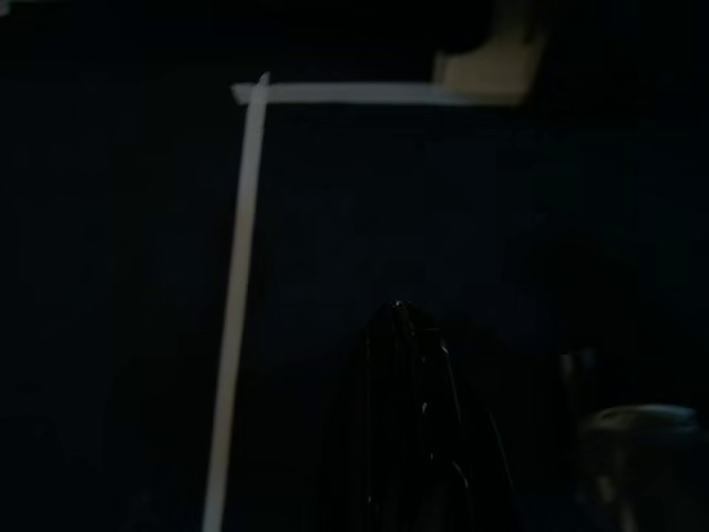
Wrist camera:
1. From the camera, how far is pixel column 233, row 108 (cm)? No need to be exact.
Measured from the camera, pixel column 233, row 108 is 68 cm away.
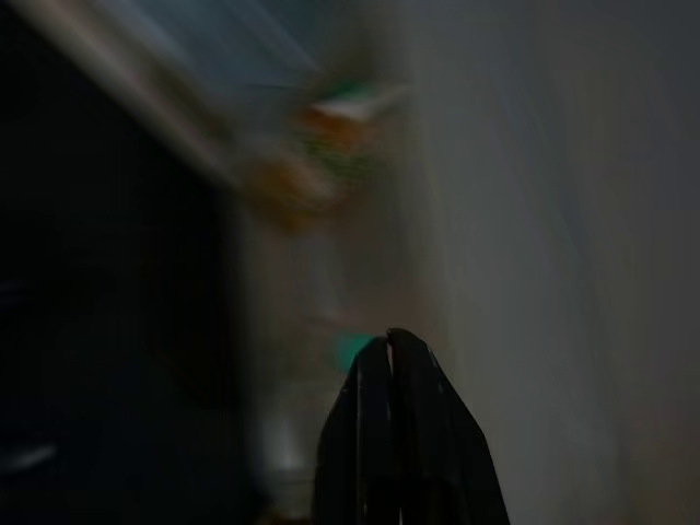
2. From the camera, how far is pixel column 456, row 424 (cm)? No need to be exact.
Measured from the camera, pixel column 456, row 424 is 8 cm away.
